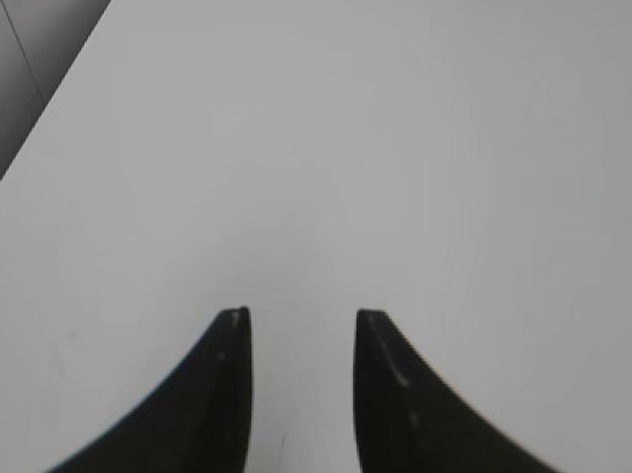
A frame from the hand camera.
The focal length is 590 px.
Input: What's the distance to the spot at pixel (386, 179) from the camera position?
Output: 17.4 in
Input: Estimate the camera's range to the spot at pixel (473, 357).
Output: 14.3 in
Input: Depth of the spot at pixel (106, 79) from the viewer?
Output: 19.4 in
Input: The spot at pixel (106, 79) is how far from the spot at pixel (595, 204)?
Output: 15.6 in
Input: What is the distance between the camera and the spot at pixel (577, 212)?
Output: 16.9 in
